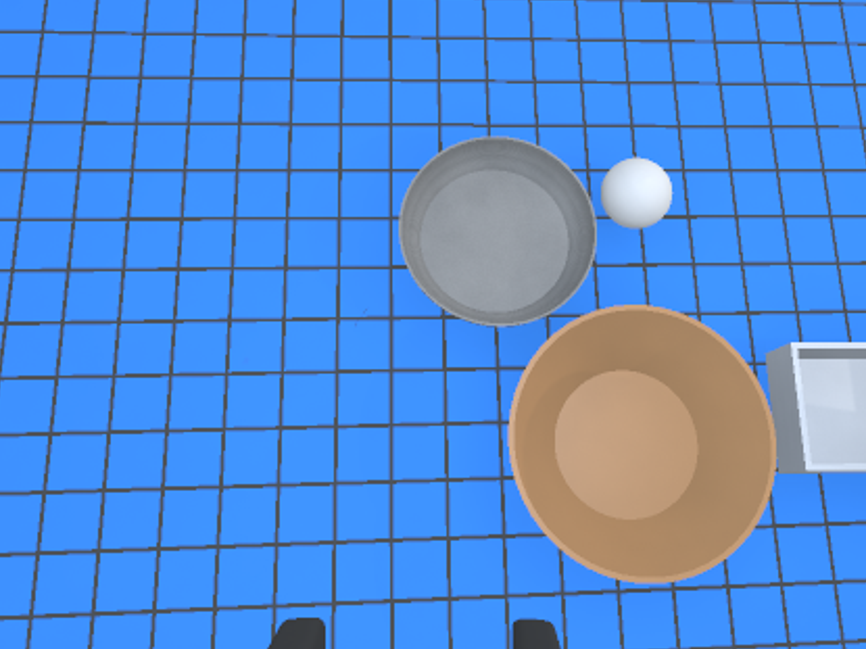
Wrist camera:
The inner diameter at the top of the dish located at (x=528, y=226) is 8.7 centimetres.
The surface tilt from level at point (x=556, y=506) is 54°.
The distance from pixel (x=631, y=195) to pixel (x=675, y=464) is 12.1 centimetres.
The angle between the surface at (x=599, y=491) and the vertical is 90°.
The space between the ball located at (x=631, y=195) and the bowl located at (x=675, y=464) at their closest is 4.4 centimetres.
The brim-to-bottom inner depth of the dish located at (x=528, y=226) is 1.7 centimetres.
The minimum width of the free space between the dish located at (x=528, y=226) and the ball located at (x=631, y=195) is 0.8 centimetres.
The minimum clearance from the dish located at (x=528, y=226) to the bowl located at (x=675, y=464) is 1.3 centimetres.
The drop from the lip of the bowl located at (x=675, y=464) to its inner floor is 2.9 centimetres.
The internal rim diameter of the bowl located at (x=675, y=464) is 10.7 centimetres.
